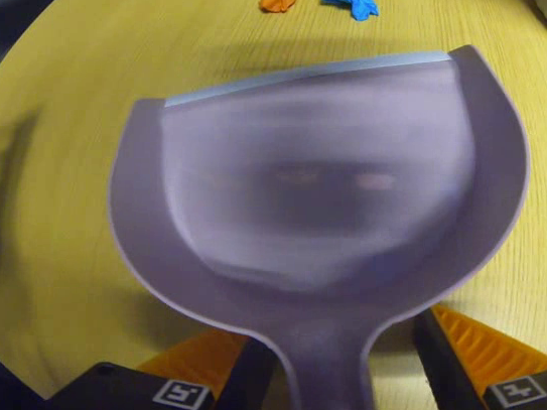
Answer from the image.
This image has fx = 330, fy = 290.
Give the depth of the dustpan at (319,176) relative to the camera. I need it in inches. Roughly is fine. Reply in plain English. Relative to the camera, the dustpan at (319,176) sits at a depth of 7 inches.
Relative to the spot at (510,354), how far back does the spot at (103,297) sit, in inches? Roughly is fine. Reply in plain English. Seen from the camera, the spot at (103,297) lies further off than the spot at (510,354) by about 4 inches.
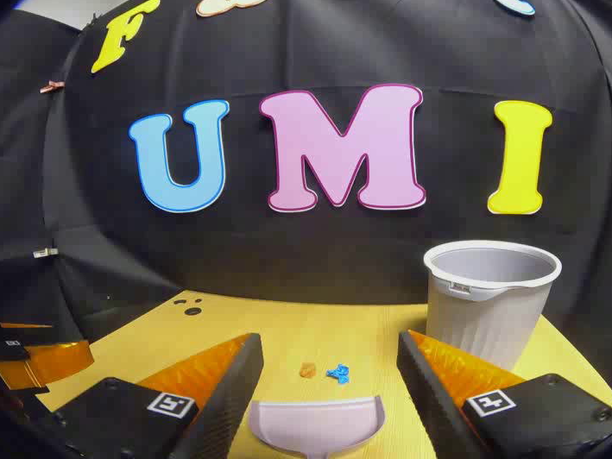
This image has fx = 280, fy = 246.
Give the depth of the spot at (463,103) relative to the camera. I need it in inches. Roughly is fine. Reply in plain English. Relative to the camera, the spot at (463,103) sits at a depth of 18 inches.
